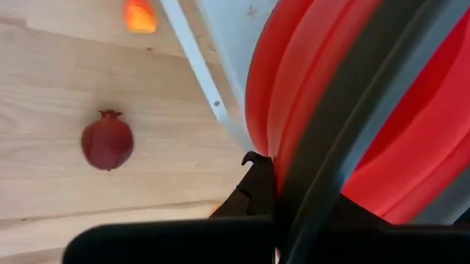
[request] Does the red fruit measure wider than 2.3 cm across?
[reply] Yes
